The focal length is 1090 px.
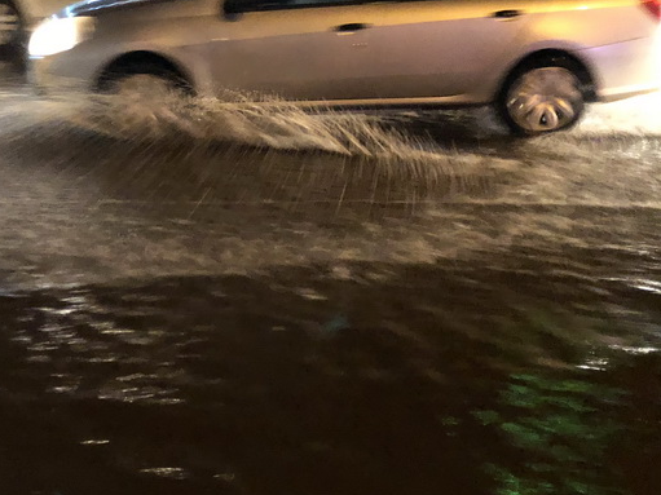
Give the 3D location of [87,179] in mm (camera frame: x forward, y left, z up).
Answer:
(6657, 1509, 424)

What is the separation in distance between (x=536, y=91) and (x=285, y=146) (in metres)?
1.82

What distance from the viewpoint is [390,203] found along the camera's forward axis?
6.40m

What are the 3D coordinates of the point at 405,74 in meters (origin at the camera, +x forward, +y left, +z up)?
(7.50, -0.51, 1.19)

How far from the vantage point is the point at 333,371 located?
4331 millimetres

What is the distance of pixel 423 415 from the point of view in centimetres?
403

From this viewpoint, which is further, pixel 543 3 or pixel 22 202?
pixel 543 3

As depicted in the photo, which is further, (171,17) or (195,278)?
(171,17)

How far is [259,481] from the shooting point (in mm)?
3570

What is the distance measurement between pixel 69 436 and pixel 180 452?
0.40 meters

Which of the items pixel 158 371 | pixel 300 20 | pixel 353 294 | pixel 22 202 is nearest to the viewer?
pixel 158 371

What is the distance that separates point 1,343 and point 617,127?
5496mm

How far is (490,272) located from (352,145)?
244cm

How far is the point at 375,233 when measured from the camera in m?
5.87

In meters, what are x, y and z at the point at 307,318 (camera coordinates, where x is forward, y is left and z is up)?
(4.79, 0.10, -0.31)

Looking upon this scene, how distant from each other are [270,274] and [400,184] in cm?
177

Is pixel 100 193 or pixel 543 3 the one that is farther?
pixel 543 3

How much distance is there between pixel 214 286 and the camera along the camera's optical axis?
5079mm

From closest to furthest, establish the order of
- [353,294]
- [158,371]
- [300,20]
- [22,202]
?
1. [158,371]
2. [353,294]
3. [22,202]
4. [300,20]

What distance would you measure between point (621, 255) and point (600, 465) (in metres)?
2.07

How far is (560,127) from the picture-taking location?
7.99 m

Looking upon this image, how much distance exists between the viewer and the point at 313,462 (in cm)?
369

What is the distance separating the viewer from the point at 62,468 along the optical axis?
356cm
